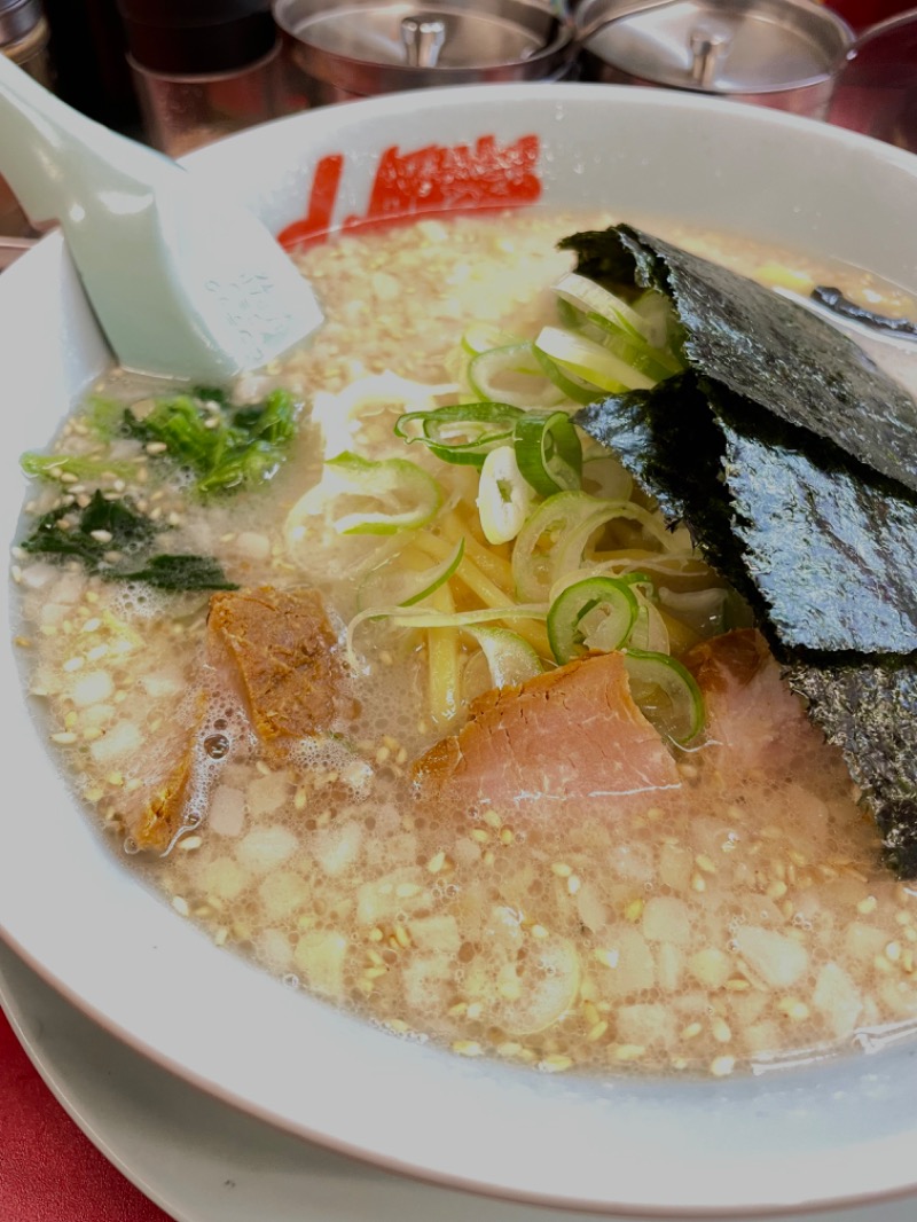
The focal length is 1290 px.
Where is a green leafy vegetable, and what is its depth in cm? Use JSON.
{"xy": [120, 547], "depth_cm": 28.1}
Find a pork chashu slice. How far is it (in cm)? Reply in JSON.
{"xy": [551, 743], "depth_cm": 24.4}
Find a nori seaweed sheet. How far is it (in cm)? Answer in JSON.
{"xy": [674, 463], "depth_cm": 24.8}
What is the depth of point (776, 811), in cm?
25.0
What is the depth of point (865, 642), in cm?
23.2
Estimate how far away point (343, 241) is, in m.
0.379
